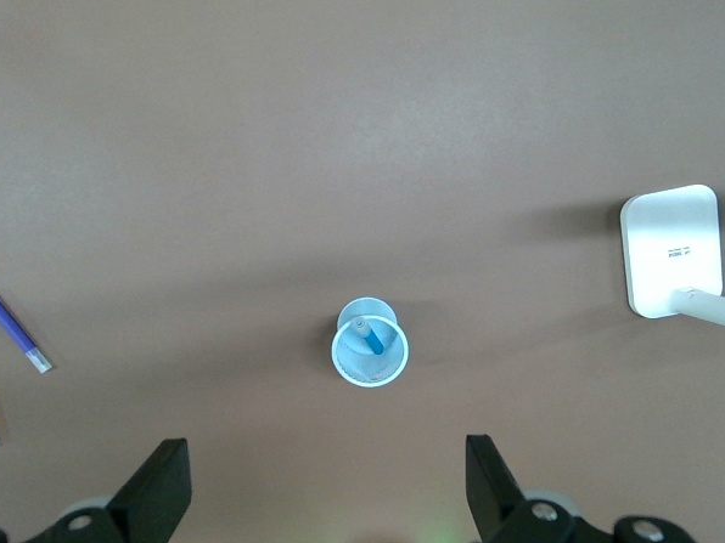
lens-to-blue marker at (x=370, y=337) distance: 63.4 centimeters
point-to-point distance the surface at (x=566, y=496)–the blue marker at (x=370, y=337): 38.6 centimeters
the surface at (x=600, y=384) camera distance: 66.3 centimeters
depth to the surface at (x=631, y=62): 59.2 centimeters
measured depth of the surface at (x=489, y=391): 66.4 centimeters
depth of the surface at (x=680, y=270): 61.6 centimeters
